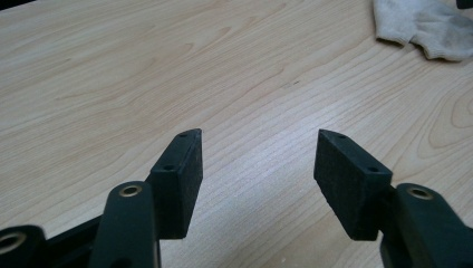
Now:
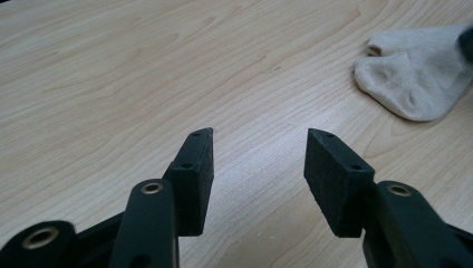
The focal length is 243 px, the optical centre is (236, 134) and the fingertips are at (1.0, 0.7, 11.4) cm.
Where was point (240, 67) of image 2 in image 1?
[258, 80]
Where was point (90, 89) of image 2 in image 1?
[104, 99]
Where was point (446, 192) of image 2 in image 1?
out of view
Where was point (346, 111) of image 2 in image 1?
[368, 130]
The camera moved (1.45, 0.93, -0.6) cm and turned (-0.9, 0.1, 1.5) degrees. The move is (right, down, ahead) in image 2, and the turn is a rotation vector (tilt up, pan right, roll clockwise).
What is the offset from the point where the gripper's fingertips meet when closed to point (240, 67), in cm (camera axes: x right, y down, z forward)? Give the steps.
In image 1: (258, 80)
Lens distortion: small
Corrected for the turn = (258, 80) rotated by (0.9, -0.1, -1.5) degrees = (256, 75)
Parallax in x = 256 − 240 = 16 px
Pixels from centre = 256 − 236 = 20 px
Depth = (focal length × move right − pixels from centre × move ahead) ÷ parallax = (243 × 1.45 − 20 × (-0.6)) ÷ 16 = (352.35 − (-12)) ÷ 16 = 364.35 ÷ 16 = 22.8 cm
Right of the camera = (x − centre x) × depth ÷ focal length = (240 − 236) × 22.8 ÷ 243 = 0.4 cm
Down from the camera = (y − centre y) × depth ÷ focal length = (67 − 134) × 22.8 ÷ 243 = -6.3 cm
From the fingertips = (right, down, depth) − fingertips = (0.4, -6.3, 22.8) − (1.0, 0.7, 11.4) = (-0.6, -7.0, 11.4) cm
If I closed now, would that point be between the fingertips? no
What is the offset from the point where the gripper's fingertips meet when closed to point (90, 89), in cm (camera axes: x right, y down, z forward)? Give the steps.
In image 1: (104, 99)
Lens distortion: small
Corrected for the turn = (104, 99) rotated by (0.9, -0.1, -1.5) degrees = (102, 99)
Parallax in x = 102 − 90 = 12 px
Pixels from centre = 102 − 236 = -134 px
Depth = (focal length × move right − pixels from centre × move ahead) ÷ parallax = (243 × 1.45 − (-134) × (-0.6)) ÷ 12 = (352.35 − 80.4) ÷ 12 = 271.95 ÷ 12 = 22.7 cm
Right of the camera = (x − centre x) × depth ÷ focal length = (90 − 236) × 22.7 ÷ 243 = -13.6 cm
Down from the camera = (y − centre y) × depth ÷ focal length = (89 − 134) × 22.7 ÷ 243 = -4.2 cm
From the fingertips = (right, down, depth) − fingertips = (-13.6, -4.2, 22.7) − (1.0, 0.7, 11.4) = (-14.6, -4.9, 11.3) cm
If I closed now, would that point be between the fingertips? no
